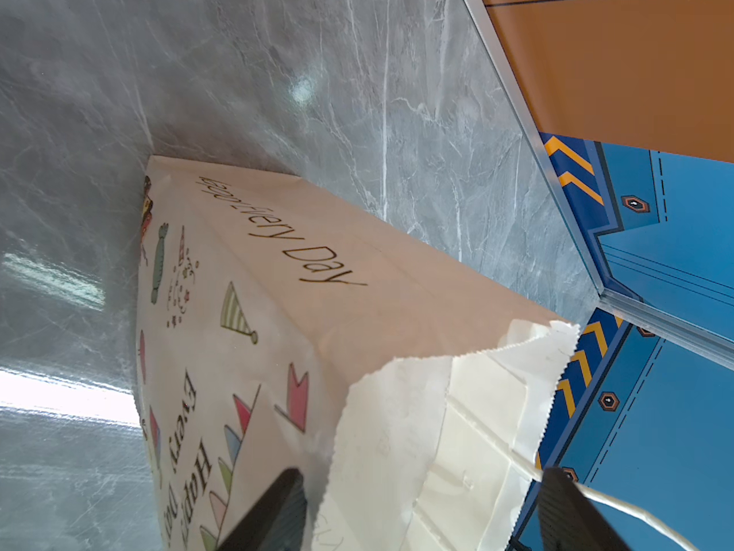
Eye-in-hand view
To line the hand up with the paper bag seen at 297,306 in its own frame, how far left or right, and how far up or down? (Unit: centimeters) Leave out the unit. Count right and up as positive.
[-4.1, 2.2]
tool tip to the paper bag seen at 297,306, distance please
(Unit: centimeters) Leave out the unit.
6.4
